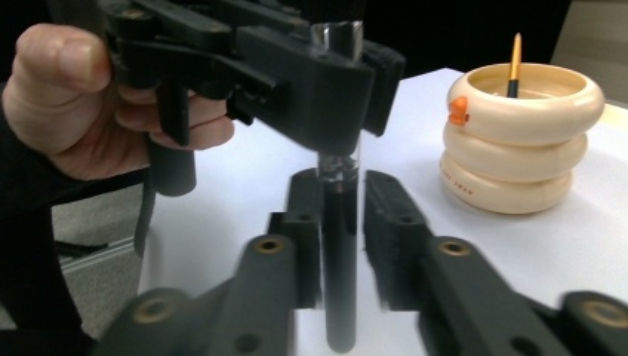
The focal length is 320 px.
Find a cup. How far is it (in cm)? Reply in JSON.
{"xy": [513, 137], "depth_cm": 22.2}
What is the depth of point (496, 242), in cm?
24.3
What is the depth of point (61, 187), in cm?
19.5
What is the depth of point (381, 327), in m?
0.20
